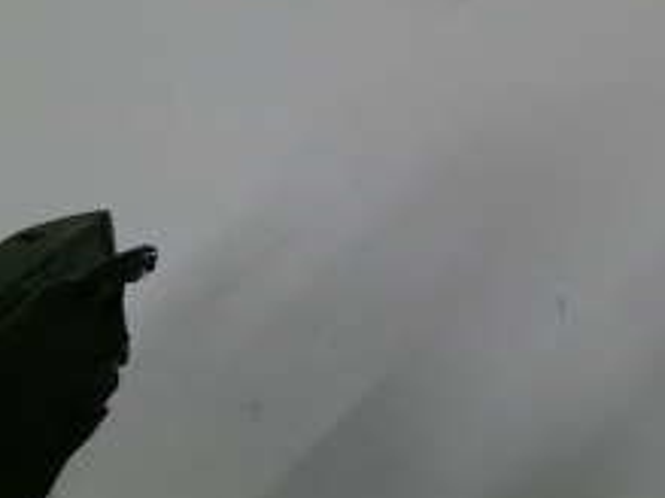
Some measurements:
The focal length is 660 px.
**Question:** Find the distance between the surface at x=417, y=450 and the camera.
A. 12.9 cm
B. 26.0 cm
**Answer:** A

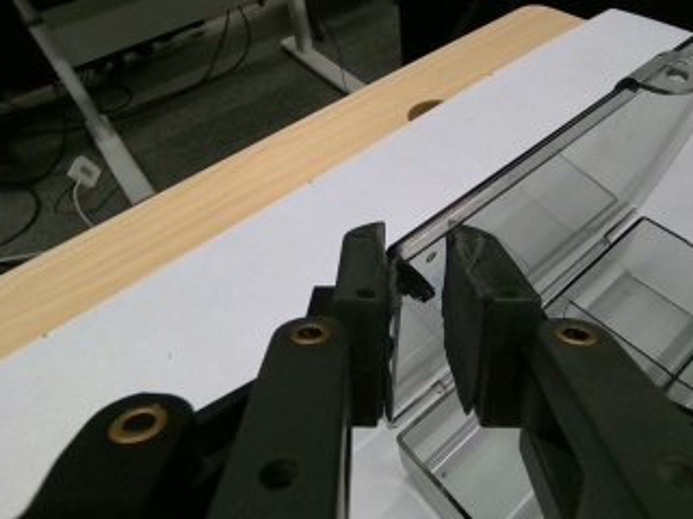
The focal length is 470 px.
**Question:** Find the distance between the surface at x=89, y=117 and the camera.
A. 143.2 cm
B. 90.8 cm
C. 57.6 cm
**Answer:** A

